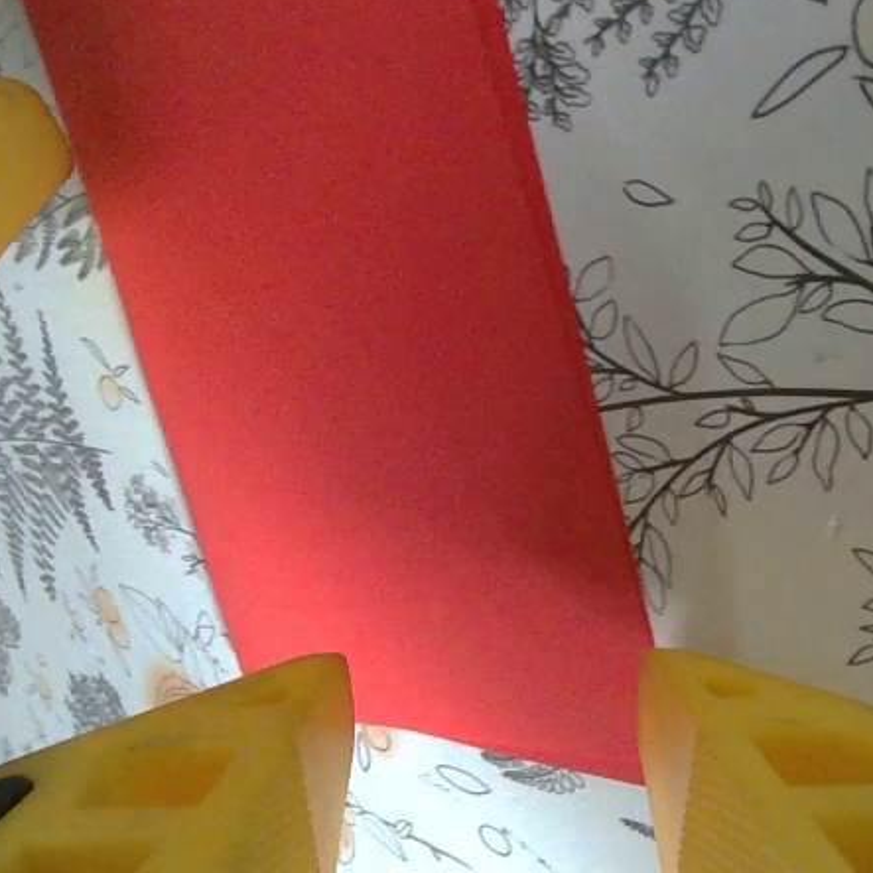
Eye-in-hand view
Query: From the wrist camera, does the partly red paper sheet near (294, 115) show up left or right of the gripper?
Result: Left.
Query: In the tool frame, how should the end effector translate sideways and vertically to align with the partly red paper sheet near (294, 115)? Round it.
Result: Left by 3 centimeters, up by 6 centimeters.
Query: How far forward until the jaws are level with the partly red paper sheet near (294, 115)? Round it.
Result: 5 centimeters.
